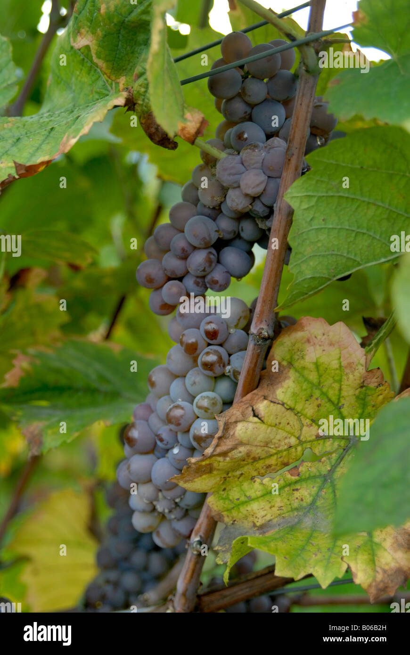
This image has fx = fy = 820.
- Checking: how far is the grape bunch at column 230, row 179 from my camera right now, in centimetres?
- 34.8 cm
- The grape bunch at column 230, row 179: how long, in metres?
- 0.130 m
